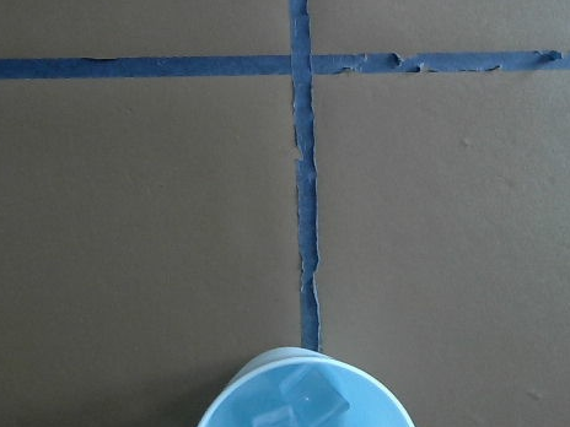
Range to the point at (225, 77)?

0.273 m

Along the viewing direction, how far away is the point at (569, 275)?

0.278 m

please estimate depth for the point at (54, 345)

0.260 m

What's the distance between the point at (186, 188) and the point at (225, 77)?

0.057 m

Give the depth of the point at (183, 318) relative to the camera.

0.264 m

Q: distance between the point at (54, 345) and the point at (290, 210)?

0.125 m

